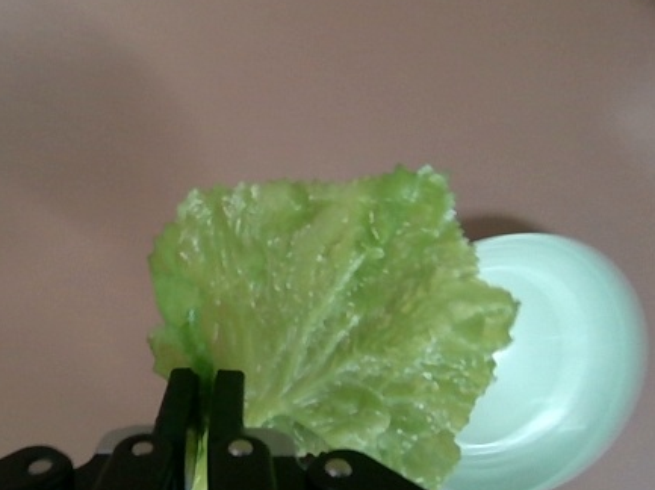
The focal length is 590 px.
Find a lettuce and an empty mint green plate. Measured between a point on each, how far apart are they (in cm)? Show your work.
Lettuce: pixel (336, 312), depth: about 15.7 cm
Empty mint green plate: pixel (561, 380), depth: about 43.1 cm
Difference in the image plane: about 23.5 cm
Depth difference = 43.1 - 15.7 = 27.4 cm
Distance = sqrt(difference in the image plane^2 + depth difference^2) = sqrt(23.5^2 + 27.4^2) = 36.1 cm
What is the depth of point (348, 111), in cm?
38.7
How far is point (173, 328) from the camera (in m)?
0.15
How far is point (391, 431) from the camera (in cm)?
15.8
